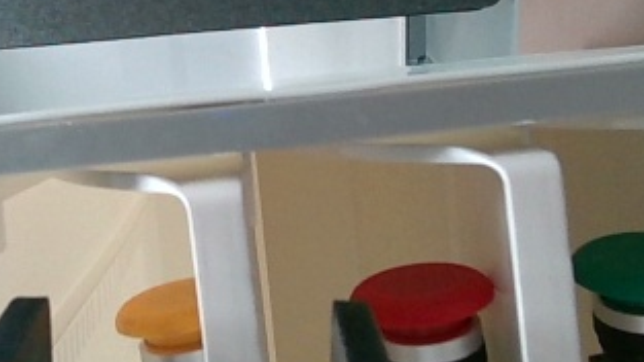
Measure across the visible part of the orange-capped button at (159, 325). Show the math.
Physical size ≈ 1.9 cm
Endpoints: (152, 288), (165, 357)
Size in pixels = √((165 - 152)² + (357 - 288)²) = 70 px
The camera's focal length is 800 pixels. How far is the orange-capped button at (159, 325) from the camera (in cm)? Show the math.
Distance from the camera = focal length · physical size / size in pixels = 800 · 1.9 / 70 = 21.7 cm
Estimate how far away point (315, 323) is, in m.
0.230
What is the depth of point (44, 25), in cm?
265.8
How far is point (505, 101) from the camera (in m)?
0.168
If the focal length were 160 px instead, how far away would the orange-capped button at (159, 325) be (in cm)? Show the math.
Distance from the camera = focal length · physical size / size in pixels = 160 · 1.9 / 70 = 4.3 cm
